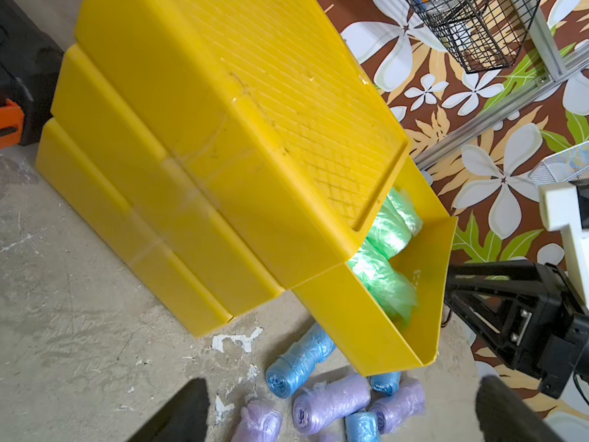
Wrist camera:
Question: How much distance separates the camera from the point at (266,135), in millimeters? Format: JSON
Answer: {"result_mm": 186}

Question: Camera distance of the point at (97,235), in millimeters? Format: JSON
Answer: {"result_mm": 336}

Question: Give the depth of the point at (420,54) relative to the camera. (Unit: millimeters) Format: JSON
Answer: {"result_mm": 593}

